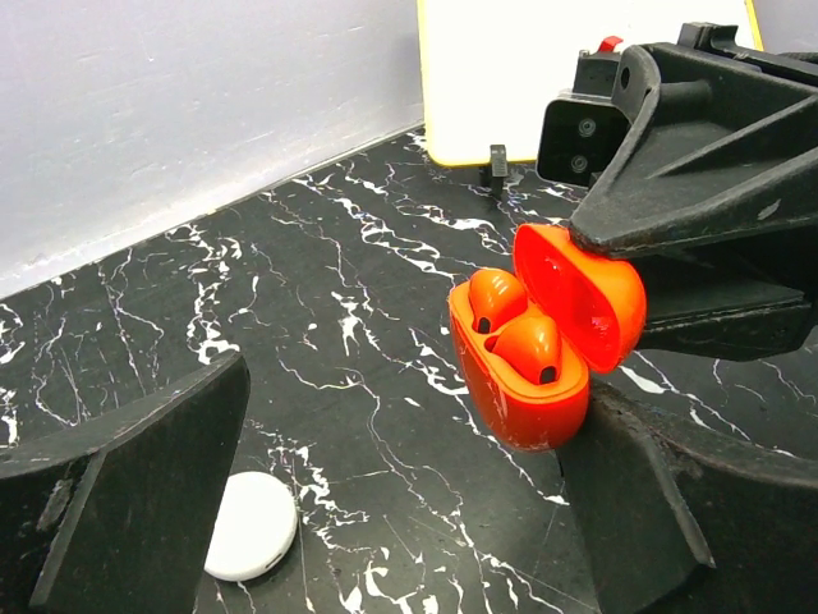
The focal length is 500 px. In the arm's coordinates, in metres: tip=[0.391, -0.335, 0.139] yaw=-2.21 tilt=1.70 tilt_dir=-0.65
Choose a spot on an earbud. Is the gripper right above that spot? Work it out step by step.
Earbud: at (499, 299)
Spot straight below the gripper: (417, 548)
Gap right in the image ≈ 0.028 m
Gap up in the image ≈ -0.008 m (measured parallel to the ground, though from here the point appears above the landing spot)
Image right, in the arm's axes = (cos(yaw), sin(yaw)) = (cos(-2.21), sin(-2.21)) = (-0.597, -0.803)
Image up, in the arm's axes = (-sin(yaw), cos(yaw)) = (0.803, -0.597)
Move = gap right * image right + gap up * image up = 0.028 * (-0.597, -0.803) + (-0.008) * (0.803, -0.597) = (-0.023, -0.018) m
New position = tip + move = (0.391, -0.335) + (-0.023, -0.018) = (0.368, -0.353) m
Distance to move = sqrt((-0.023)^2 + (-0.018)^2) = 0.029 m
Lined up (within 0.02 m)? 0.029 >= 0.02, so no
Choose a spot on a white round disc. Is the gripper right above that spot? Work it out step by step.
White round disc: at (257, 521)
Spot straight below the gripper: (417, 548)
Gap right in the image ≈ -0.073 m
Gap up in the image ≈ 0.006 m
Image right, in the arm's axes = (cos(yaw), sin(yaw)) = (cos(-2.21), sin(-2.21)) = (-0.597, -0.803)
Image up, in the arm's axes = (-sin(yaw), cos(yaw)) = (0.803, -0.597)
Move = gap right * image right + gap up * image up = -0.073 * (-0.597, -0.803) + 0.006 * (0.803, -0.597) = (0.048, 0.055) m
New position = tip + move = (0.391, -0.335) + (0.048, 0.055) = (0.439, -0.280) m
Distance to move = sqrt(0.048^2 + 0.055^2) = 0.073 m
Lined up (within 0.02 m)? 0.073 >= 0.02, so no
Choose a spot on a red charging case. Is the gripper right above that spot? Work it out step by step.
Red charging case: at (564, 319)
Spot straight below the gripper: (417, 548)
Gap right in the image ≈ 0.043 m
Gap up in the image ≈ -0.012 m (measured parallel to the ground, though from here the point appears above the landing spot)
Image right, in the arm's axes = (cos(yaw), sin(yaw)) = (cos(-2.21), sin(-2.21)) = (-0.597, -0.803)
Image up, in the arm's axes = (-sin(yaw), cos(yaw)) = (0.803, -0.597)
Move = gap right * image right + gap up * image up = 0.043 * (-0.597, -0.803) + (-0.012) * (0.803, -0.597) = (-0.035, -0.027) m
New position = tip + move = (0.391, -0.335) + (-0.035, -0.027) = (0.356, -0.362) m
Distance to move = sqrt((-0.035)^2 + (-0.027)^2) = 0.044 m
Lined up (within 0.02 m)? 0.044 >= 0.02, so no
